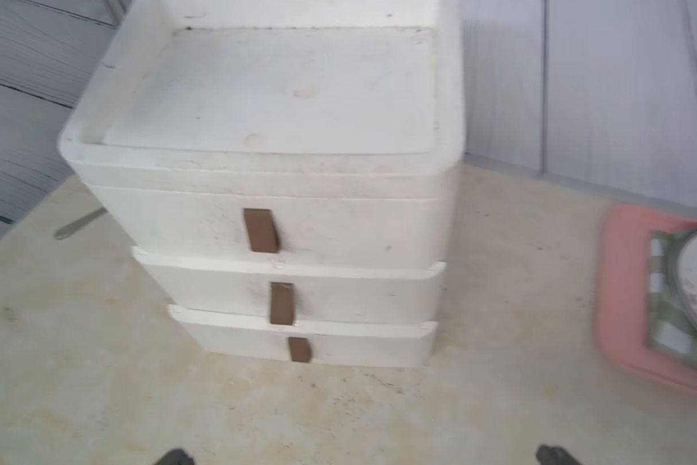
Left of the end effector or right of it, where's the green checked cloth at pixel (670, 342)?
A) left
B) right
B
Left or right: which way must the jaws travel to line up with the brown tab handle?
A) right
B) left
B
Measured only along the gripper's pointing direction, how far away from the fingertips is the brown tab handle?
A) 174 millimeters
B) 95 millimeters
A
If you want to line up with the drawer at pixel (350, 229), is it a left or a right move?
A) right
B) left
B
How far back from the lens is the drawer?
A) 490 millimeters
B) 917 millimeters
C) 262 millimeters
D) 140 millimeters
C
how much further forward from the gripper tips to the green checked cloth
A) 1228 millimeters
B) 715 millimeters
C) 417 millimeters
D) 243 millimeters
D
